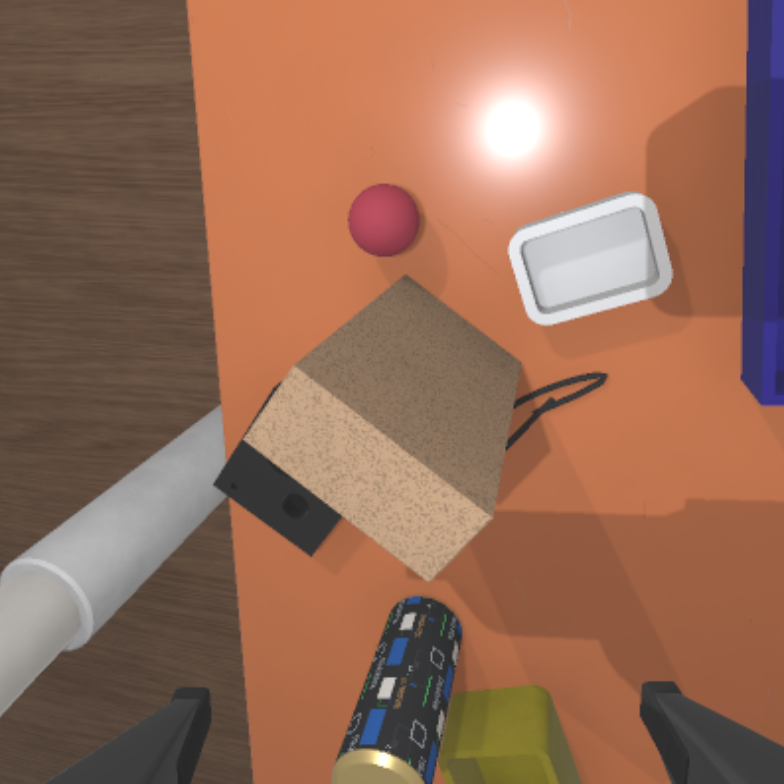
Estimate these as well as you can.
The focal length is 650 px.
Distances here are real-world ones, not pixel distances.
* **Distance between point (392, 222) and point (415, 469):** 16.2 cm
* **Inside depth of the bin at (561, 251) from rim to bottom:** 1.7 cm
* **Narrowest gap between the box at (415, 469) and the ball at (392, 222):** 1.4 cm
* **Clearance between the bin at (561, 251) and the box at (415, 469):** 2.9 cm
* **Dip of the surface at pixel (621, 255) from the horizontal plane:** 0 deg
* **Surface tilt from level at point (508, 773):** 0 deg
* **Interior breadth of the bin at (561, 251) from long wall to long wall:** 4.2 cm
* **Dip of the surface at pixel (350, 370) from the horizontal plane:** 90 deg
